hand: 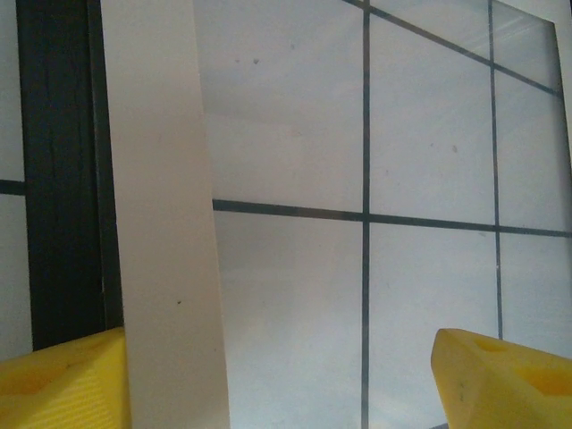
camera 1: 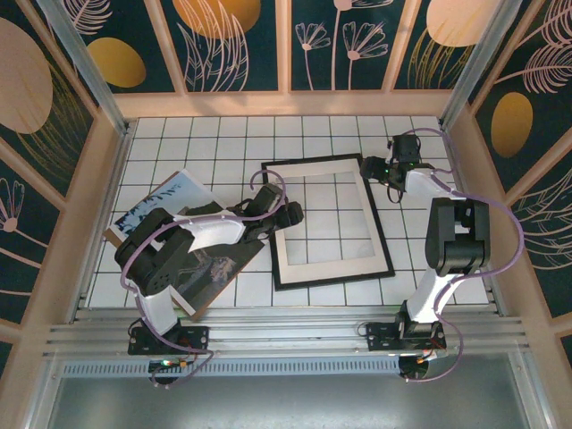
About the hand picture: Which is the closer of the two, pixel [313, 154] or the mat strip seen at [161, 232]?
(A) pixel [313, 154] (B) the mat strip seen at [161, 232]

(B) the mat strip seen at [161, 232]

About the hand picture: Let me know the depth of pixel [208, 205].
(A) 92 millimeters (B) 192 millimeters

(A) 92 millimeters

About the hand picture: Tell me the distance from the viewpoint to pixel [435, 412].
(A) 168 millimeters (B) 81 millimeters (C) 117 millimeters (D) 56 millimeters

(A) 168 millimeters

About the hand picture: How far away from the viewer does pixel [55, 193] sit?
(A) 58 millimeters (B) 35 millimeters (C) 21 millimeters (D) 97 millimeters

(D) 97 millimeters

